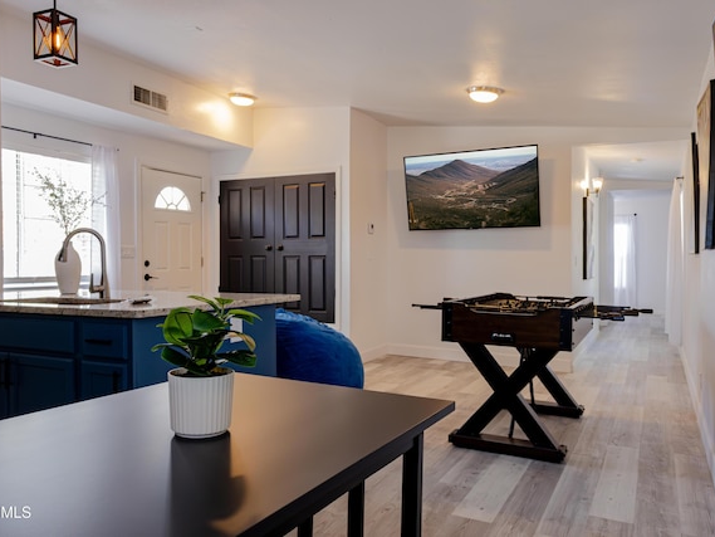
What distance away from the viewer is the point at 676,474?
304cm

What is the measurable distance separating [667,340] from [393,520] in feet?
22.7

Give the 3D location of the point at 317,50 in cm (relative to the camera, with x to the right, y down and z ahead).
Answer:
(-28, -151, 414)

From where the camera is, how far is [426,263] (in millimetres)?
6426

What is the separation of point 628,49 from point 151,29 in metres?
3.01

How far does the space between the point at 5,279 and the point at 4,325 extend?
6.91 ft

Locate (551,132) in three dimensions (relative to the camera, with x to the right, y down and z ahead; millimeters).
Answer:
(1887, -1324, 5860)

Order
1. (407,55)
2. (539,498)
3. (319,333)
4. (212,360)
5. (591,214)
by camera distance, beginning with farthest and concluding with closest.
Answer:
(591,214) → (407,55) → (319,333) → (539,498) → (212,360)

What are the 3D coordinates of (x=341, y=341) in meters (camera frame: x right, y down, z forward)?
(-0.09, 0.42, 3.40)

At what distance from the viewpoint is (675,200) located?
7.84 m

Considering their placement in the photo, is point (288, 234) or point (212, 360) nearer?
point (212, 360)

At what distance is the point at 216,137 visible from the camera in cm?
568

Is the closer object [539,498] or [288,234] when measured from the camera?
[539,498]

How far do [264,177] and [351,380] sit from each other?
3298 mm

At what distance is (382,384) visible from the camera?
5.08 meters

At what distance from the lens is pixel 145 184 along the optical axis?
5535mm

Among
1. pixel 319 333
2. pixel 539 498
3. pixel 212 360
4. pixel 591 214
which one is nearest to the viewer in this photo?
pixel 212 360

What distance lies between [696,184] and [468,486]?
2893 millimetres

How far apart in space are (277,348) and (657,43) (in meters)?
2.77

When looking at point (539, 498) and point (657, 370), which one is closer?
point (539, 498)

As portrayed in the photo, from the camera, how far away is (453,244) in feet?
20.7

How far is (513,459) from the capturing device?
129 inches

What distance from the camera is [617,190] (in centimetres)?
970
